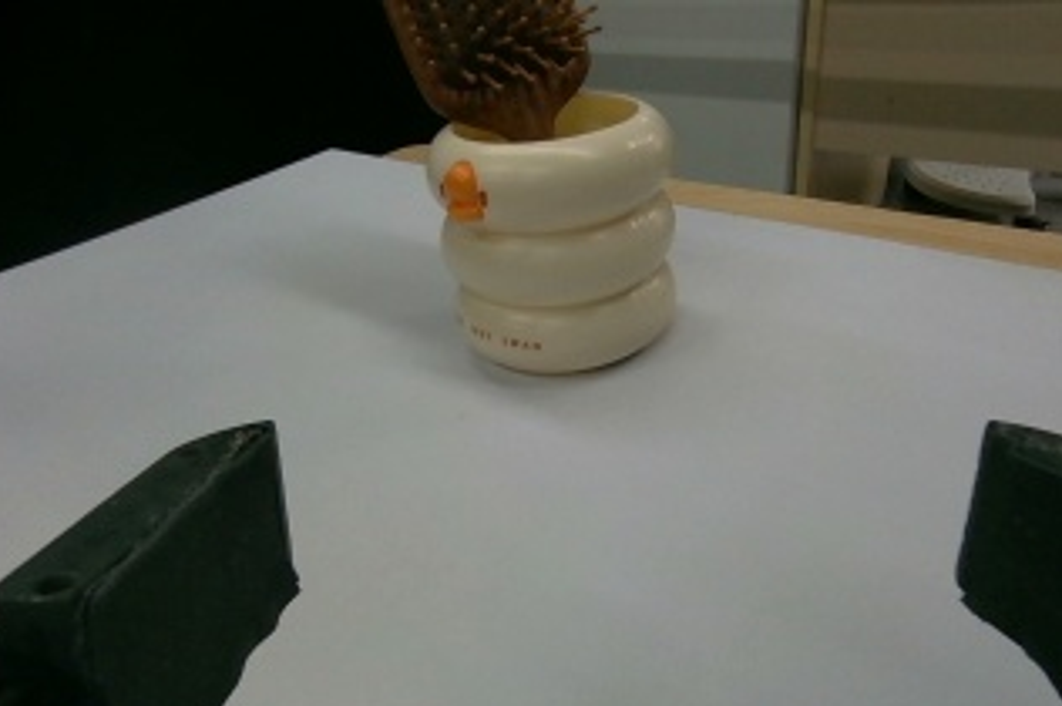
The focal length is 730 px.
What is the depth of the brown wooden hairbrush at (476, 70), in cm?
30.0
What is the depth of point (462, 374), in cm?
32.9
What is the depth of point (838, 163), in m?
1.57
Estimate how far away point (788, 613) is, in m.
0.21
